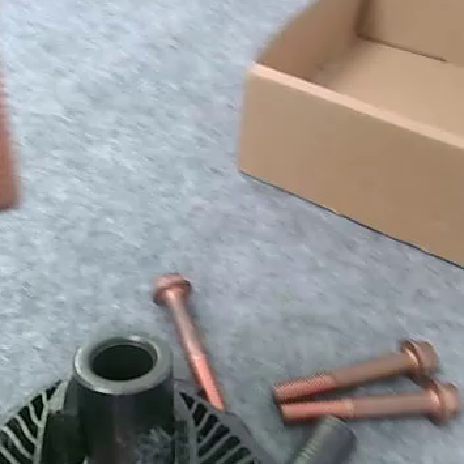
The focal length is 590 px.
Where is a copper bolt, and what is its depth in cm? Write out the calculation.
Position in the image: (416, 360)
Edges: (285, 381), (437, 355)
Span in pixels = √((437 − 285)² + (381 − 355)²) = 154 px
Real span ≈ 6.7 cm
Depth = focal length × real span ÷ span in pixels = 590 × 6.7 ÷ 154 = 25.7 cm
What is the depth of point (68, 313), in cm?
29.5
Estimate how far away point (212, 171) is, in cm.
35.6
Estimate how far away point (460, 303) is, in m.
0.297
